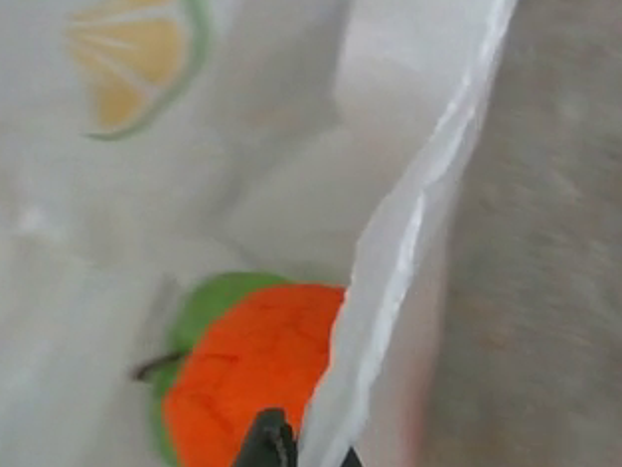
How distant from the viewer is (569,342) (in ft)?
0.736

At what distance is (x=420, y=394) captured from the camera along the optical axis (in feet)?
0.834

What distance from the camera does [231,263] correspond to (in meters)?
0.291

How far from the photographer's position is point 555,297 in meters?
0.232

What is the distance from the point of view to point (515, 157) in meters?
0.260

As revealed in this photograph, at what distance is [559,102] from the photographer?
254mm

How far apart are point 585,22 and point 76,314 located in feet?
0.710

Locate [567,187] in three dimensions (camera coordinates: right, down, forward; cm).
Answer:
(7.8, -1.4, 24.1)

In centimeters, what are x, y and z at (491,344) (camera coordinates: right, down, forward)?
(5.5, 3.3, 24.2)

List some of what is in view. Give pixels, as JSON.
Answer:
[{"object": "orange fruit", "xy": [249, 384]}]

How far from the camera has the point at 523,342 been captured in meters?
0.235

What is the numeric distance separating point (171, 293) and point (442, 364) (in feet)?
0.354

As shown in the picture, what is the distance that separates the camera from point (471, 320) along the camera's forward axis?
251 mm

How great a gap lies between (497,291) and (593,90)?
0.070m
